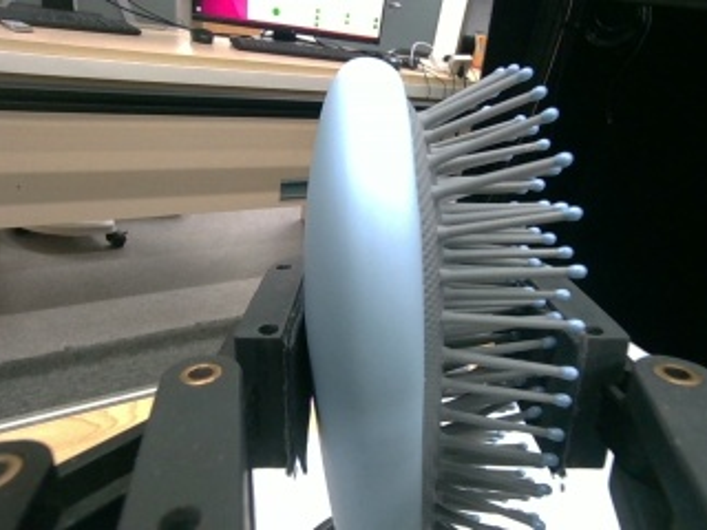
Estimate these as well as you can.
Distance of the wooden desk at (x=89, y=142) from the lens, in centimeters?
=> about 112.2 centimetres
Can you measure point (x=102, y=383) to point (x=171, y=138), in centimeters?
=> about 62.9 centimetres
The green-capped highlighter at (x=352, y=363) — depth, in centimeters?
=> not in frame
